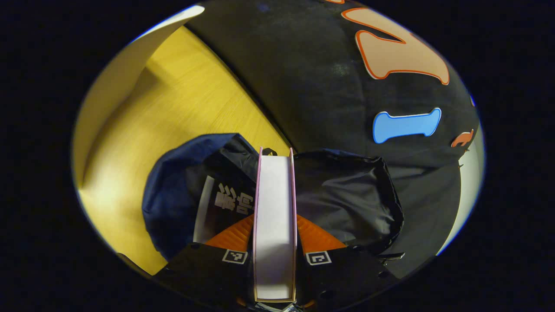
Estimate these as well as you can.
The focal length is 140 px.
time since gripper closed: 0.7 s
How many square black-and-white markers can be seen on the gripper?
Two
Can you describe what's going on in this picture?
A wide-angle gripper camera looks down at a thick book-like object with white page edges, held between the gripper's orange-and-black fingers. Behind it are dark blue and black fabric items, one with pale lettering, next to a light wooden surface. A black backdrop with colourful cut-out shapes fills much of the right side.
What depth does the camera see the point at pixel column 169, row 191 at in inches? No need to be exact.
6
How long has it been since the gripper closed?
It has been 0.7 seconds since the gripper closed.
